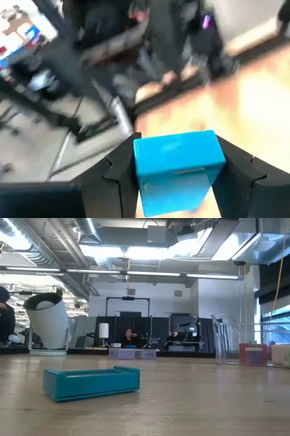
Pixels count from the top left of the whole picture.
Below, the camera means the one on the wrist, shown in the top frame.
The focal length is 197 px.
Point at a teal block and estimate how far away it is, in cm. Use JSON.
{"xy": [179, 163], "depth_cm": 7.4}
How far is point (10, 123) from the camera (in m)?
4.051
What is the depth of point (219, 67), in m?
0.669
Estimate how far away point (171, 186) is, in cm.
8.5
